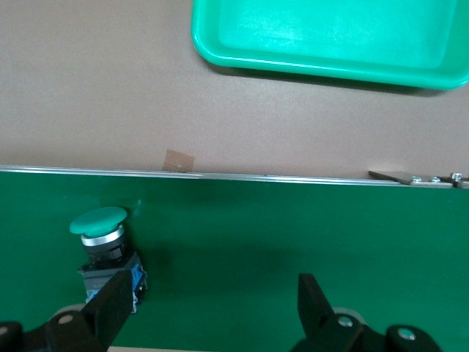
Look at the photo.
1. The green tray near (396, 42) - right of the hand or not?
yes
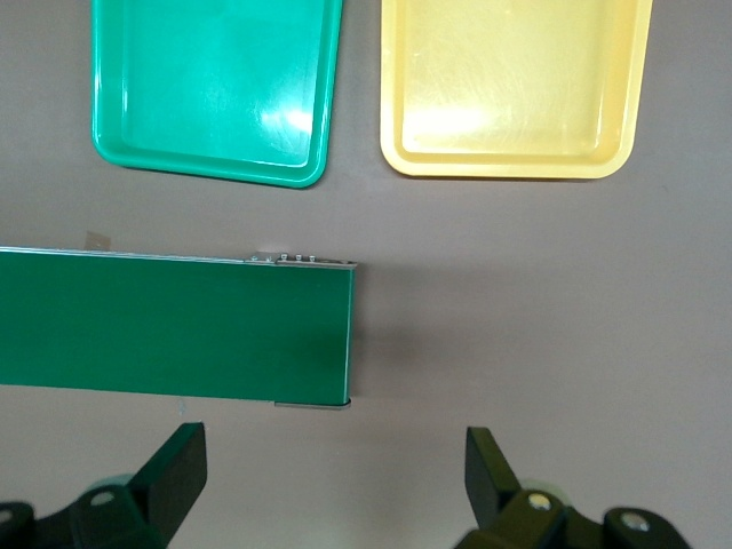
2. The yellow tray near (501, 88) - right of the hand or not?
yes
